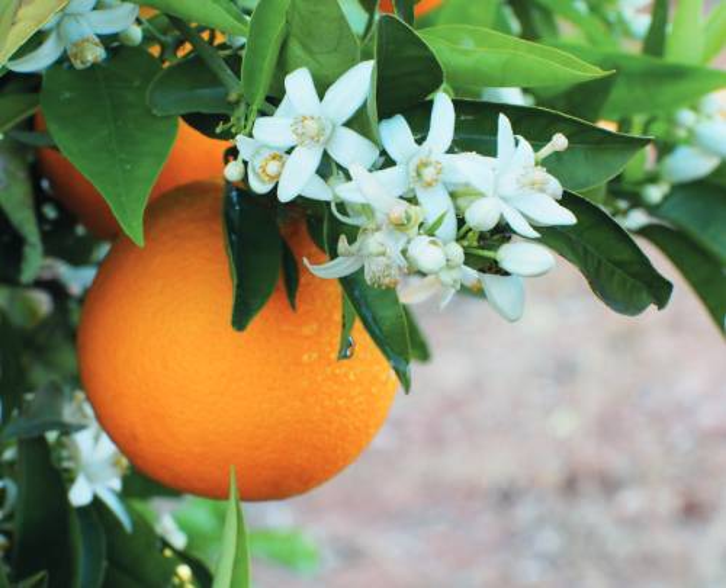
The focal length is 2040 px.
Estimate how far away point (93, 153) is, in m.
0.507
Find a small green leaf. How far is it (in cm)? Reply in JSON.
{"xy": [111, 129], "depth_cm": 51.4}
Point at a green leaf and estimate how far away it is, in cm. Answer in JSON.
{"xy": [537, 129], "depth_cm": 50.7}
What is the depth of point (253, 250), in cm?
53.2
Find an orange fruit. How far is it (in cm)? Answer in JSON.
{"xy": [224, 369], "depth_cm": 54.6}
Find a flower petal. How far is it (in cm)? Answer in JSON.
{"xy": [542, 209], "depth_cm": 46.9}
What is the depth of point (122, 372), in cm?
55.5
